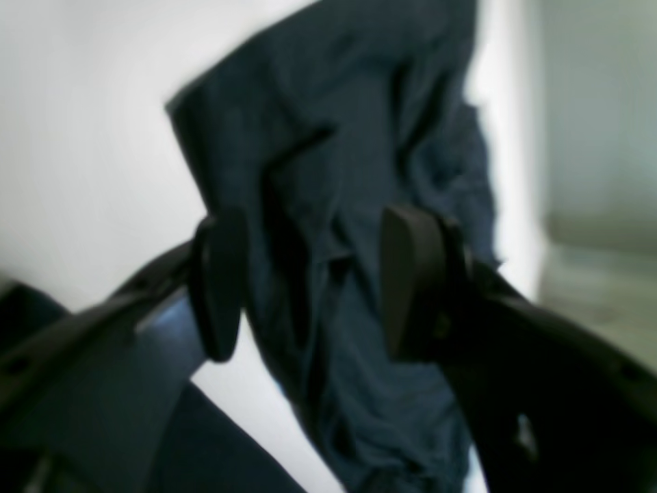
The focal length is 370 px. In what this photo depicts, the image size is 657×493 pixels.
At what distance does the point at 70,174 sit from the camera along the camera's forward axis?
0.15m

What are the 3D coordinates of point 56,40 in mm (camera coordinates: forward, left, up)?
(138, 104, 78)

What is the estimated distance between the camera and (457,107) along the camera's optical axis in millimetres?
349

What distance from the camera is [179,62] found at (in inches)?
6.89

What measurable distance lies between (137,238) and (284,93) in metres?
0.12

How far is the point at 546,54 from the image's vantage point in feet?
1.91

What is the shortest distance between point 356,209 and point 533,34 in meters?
0.49

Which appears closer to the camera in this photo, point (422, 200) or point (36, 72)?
point (36, 72)

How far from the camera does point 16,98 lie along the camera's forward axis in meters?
0.13

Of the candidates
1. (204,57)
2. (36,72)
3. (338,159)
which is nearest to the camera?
(36,72)

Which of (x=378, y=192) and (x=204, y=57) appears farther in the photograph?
(x=378, y=192)

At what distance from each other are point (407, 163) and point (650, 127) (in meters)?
0.52

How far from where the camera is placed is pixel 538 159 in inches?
26.51

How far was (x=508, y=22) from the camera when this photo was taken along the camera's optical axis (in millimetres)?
486

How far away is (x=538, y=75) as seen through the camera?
1.982ft

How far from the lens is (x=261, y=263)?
224mm

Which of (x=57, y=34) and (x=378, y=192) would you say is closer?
(x=57, y=34)

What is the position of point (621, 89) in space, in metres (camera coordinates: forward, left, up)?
(0.567, -0.441, 0.237)

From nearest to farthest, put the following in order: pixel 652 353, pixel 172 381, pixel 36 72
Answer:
pixel 172 381 → pixel 36 72 → pixel 652 353

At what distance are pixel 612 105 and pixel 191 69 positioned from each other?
2.192ft

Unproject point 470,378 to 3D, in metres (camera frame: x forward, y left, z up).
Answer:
(0.085, -0.032, -0.030)

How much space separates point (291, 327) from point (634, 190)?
2.395 ft

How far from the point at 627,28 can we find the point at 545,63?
4.09 inches
